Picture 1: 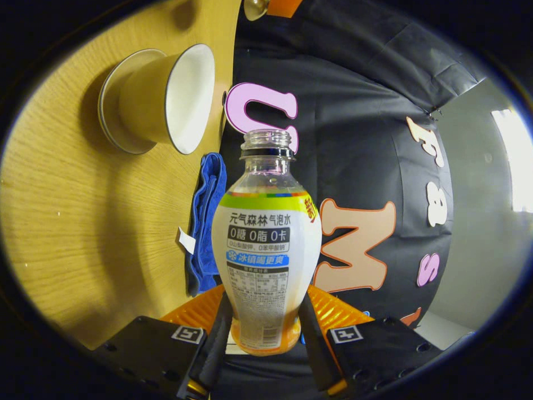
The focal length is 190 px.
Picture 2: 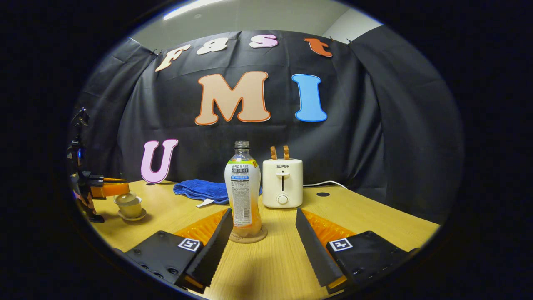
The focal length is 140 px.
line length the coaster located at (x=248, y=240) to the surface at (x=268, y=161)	26.4 cm
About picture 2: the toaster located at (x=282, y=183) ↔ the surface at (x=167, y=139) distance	71.2 cm
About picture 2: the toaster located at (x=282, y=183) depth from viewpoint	38.3 cm
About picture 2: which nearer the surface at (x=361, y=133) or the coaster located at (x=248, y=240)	the coaster located at (x=248, y=240)
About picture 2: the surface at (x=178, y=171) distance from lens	65.7 cm
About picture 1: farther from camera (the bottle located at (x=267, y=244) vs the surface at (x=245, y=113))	the surface at (x=245, y=113)
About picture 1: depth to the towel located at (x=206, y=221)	37.4 cm
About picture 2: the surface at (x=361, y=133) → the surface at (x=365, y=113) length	12.9 cm
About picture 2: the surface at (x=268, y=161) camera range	41.1 cm
